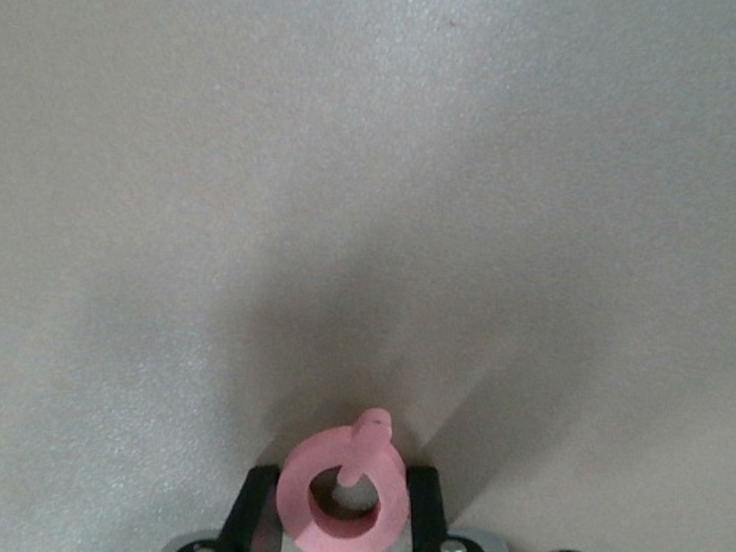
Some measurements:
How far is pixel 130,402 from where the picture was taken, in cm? Approx. 15.7 cm.
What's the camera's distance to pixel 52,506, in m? Approx. 0.163 m.
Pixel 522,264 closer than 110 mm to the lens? No.
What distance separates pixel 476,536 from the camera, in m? Approx. 0.156 m.
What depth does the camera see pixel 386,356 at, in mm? Approx. 152 mm.
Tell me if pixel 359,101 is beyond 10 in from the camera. No.
